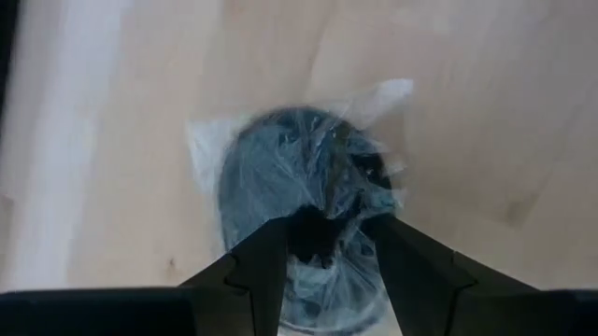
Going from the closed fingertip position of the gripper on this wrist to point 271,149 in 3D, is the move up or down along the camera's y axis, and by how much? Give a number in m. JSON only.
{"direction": "up", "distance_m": 0.027}

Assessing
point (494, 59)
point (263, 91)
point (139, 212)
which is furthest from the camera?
point (139, 212)

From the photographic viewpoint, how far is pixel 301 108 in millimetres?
120

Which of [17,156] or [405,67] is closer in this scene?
[405,67]

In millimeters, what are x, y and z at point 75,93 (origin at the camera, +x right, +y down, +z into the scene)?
(-117, -40, 155)

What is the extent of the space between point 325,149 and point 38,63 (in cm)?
16.4

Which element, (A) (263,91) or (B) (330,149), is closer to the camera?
(B) (330,149)

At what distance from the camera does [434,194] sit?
116 mm

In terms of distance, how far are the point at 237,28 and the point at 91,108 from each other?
0.293ft

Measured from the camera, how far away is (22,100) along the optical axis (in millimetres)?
165

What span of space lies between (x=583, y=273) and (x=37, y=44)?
0.265 m

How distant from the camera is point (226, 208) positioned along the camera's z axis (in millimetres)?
126

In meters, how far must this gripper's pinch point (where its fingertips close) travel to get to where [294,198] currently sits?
0.015

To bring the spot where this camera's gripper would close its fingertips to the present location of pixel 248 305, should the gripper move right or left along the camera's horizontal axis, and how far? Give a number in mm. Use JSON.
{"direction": "left", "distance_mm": 20}

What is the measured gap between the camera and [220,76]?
133 mm

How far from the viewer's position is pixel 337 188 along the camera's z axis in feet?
0.354

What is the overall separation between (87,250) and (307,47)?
0.159 meters

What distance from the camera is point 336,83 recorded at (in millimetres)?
121

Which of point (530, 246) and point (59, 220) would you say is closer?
point (530, 246)

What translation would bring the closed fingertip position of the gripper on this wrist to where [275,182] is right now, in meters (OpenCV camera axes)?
(-0.020, -0.015, 0.005)

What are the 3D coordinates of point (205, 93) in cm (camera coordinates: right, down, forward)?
(-4.3, -3.5, 13.6)

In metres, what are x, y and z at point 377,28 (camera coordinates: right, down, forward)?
(0.029, -0.054, 0.114)

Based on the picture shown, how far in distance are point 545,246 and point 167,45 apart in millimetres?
175

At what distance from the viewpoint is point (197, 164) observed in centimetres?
14.1

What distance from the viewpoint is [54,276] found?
0.174 m

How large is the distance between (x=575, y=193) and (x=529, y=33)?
58 millimetres

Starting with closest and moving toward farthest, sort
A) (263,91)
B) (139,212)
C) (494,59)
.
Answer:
(494,59) < (263,91) < (139,212)
